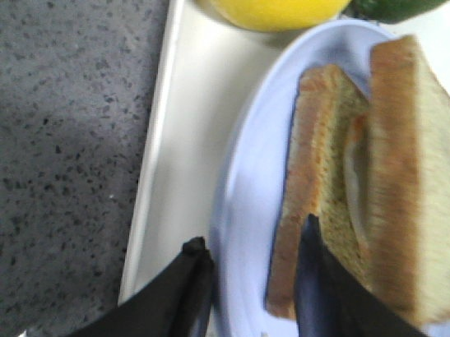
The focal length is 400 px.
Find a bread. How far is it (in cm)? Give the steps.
Pixel: (426, 237)
Endpoints: (412, 37), (432, 321)
Span in the image = √((432 - 412)² + (321 - 37)²) = 285 px
True span ≈ 10.9 cm
Depth = focal length · true span / span in the image = 400 · 10.9 / 285 = 15.3 cm
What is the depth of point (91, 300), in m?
0.15
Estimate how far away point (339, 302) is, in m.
0.09
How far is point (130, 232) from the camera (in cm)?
15.9
